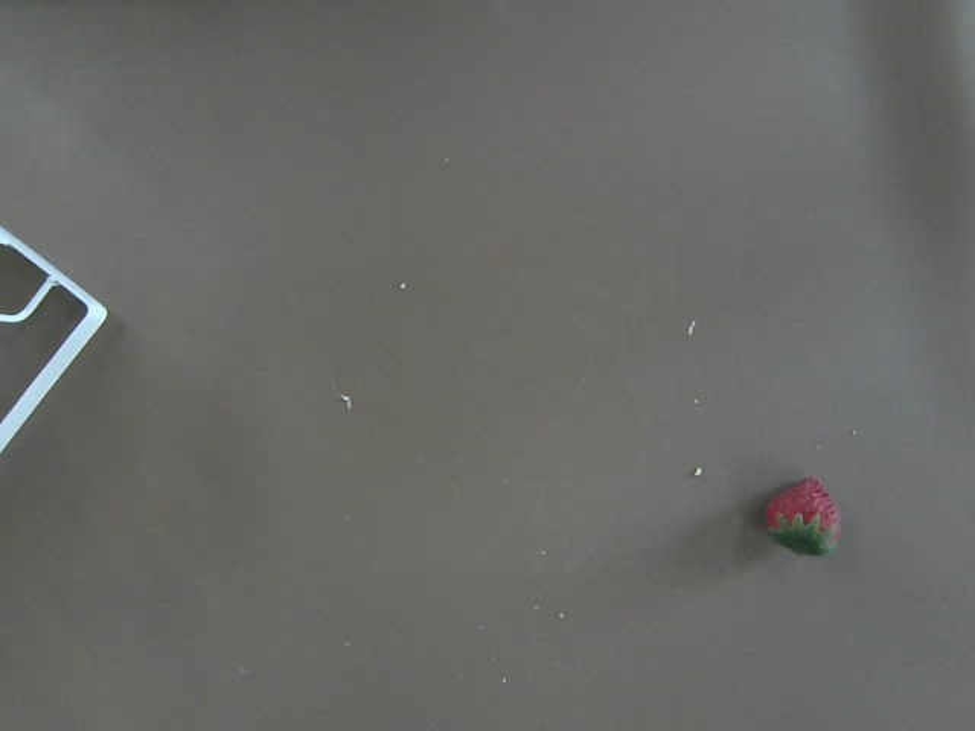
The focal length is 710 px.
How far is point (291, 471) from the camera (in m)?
0.35
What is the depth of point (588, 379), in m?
0.35
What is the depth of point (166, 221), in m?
0.36
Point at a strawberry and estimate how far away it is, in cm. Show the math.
Pixel: (800, 513)
Edges: (787, 489), (823, 554)
Apparent span = sqrt((823 - 787)^2 + (554 - 489)^2) = 74 px
Physical span: about 3.2 cm
Distance = focal length * physical span / apparent span = 710 * 3.2 / 74 = 30.7 cm
